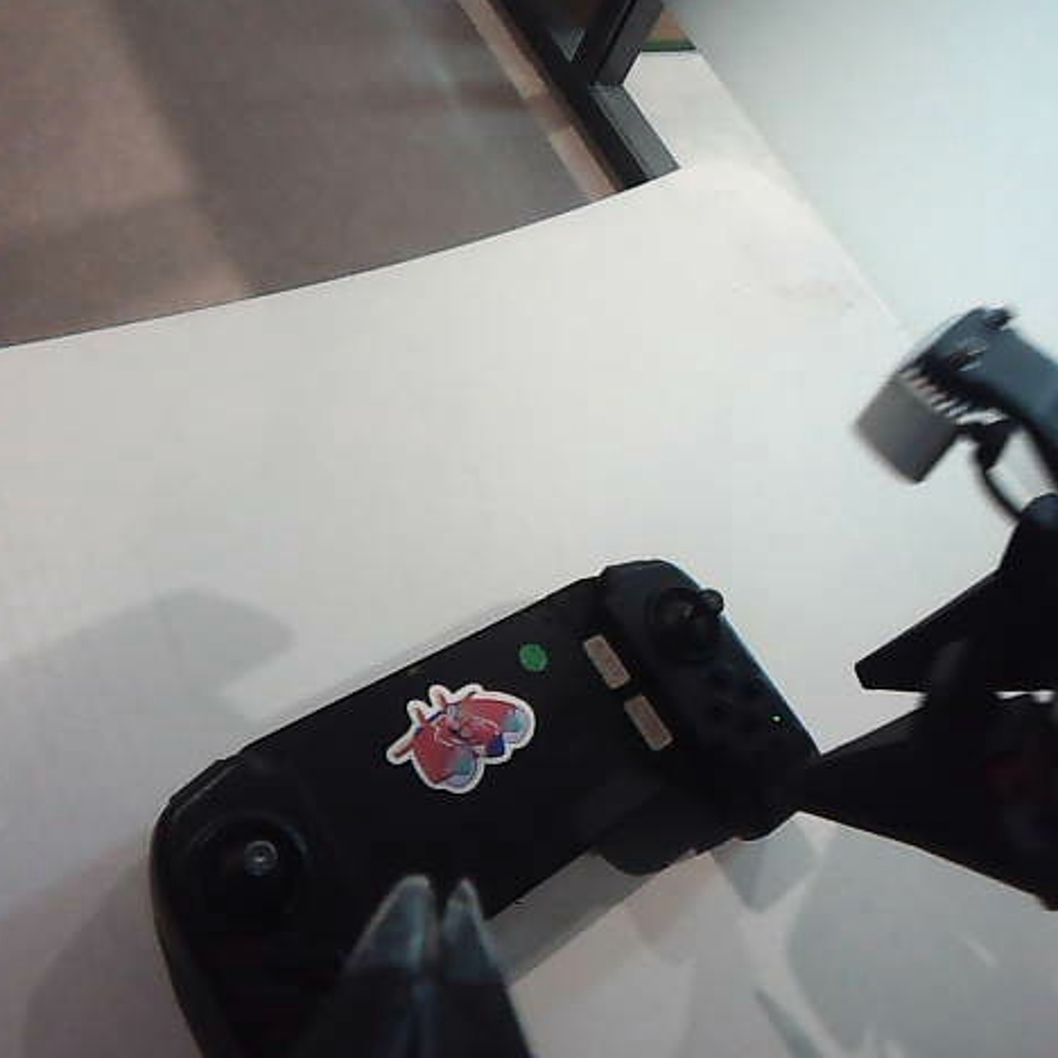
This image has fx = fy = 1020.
Prompt: Width of the red-white sticker please. Answer in centimetres.
Response: 3.7 centimeters

